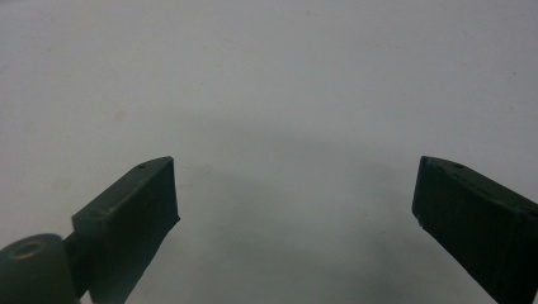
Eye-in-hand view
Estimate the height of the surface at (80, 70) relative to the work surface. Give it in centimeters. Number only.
0.0
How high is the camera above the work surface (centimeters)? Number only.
11.6
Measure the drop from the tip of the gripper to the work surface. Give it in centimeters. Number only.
1.5
